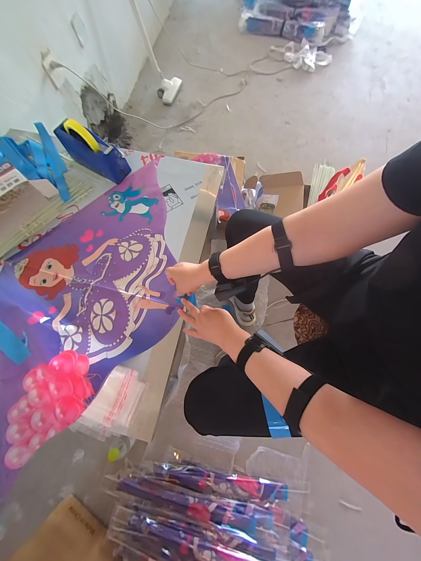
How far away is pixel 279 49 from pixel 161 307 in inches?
79.68

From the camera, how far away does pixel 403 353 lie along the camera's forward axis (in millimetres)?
324

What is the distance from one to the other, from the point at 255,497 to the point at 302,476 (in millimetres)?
198

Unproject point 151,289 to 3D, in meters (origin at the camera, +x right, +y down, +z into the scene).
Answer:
(-0.160, 0.025, 0.534)

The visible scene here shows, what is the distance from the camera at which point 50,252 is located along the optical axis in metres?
0.558

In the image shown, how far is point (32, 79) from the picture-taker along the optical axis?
75.5 centimetres

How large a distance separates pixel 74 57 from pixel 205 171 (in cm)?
93.3

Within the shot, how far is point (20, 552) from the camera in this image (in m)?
0.528

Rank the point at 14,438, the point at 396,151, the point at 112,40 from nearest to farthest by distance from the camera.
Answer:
the point at 14,438 < the point at 112,40 < the point at 396,151

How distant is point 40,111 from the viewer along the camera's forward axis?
0.795 m

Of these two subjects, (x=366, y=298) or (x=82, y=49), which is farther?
(x=82, y=49)

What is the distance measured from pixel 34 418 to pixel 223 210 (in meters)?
0.941

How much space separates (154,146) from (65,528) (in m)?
1.799

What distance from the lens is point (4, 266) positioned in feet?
1.760

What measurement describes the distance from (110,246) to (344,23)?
2315mm

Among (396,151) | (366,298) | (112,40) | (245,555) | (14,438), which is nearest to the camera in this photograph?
(366,298)

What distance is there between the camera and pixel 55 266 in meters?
0.547

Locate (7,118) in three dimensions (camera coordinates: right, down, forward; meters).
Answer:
(-0.734, -0.587, 0.710)

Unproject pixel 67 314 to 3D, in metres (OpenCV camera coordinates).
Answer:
(-0.378, 0.088, 0.516)

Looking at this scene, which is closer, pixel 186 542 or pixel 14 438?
pixel 14 438

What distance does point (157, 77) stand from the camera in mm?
1288

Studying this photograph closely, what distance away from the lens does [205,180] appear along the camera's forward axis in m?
0.633

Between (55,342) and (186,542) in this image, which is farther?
(186,542)
